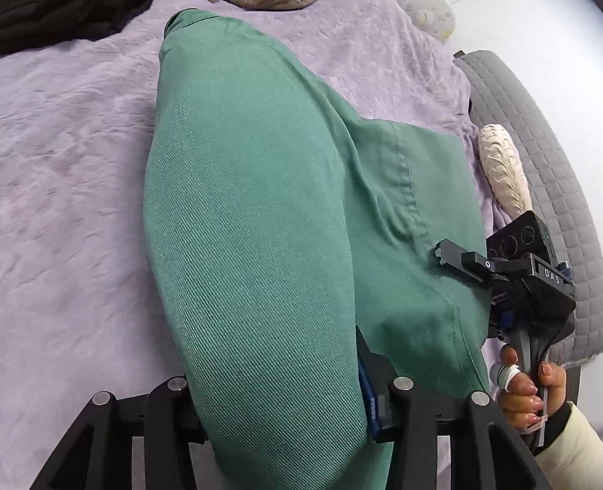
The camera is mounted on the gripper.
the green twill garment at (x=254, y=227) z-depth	3.4 inches.
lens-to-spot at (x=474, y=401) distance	2.4 inches.
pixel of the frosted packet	Not found.
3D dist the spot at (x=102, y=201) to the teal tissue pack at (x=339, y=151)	No teal tissue pack in view.
